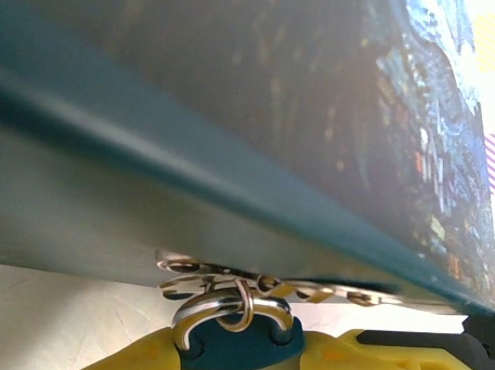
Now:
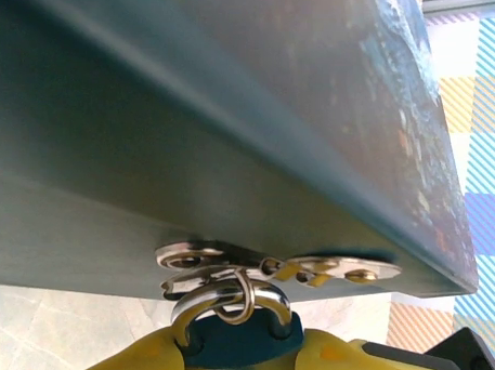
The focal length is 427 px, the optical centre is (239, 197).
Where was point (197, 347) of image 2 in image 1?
on the gripper
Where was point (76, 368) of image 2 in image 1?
hidden
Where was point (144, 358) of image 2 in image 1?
on the gripper
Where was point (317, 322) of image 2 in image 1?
hidden
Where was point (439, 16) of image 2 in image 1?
out of view
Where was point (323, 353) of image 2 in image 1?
on the gripper
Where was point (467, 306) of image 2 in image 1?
out of view
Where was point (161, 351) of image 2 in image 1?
on the gripper
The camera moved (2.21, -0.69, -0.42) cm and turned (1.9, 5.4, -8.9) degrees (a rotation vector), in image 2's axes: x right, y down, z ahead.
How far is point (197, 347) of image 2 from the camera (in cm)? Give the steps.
Same point in image 1: it moves with the camera, so can't triangulate
Estimated depth ≈ 8.1 cm
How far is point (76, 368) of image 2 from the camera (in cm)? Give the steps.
Same point in image 1: hidden, so can't triangulate
Estimated depth ≈ 14.4 cm
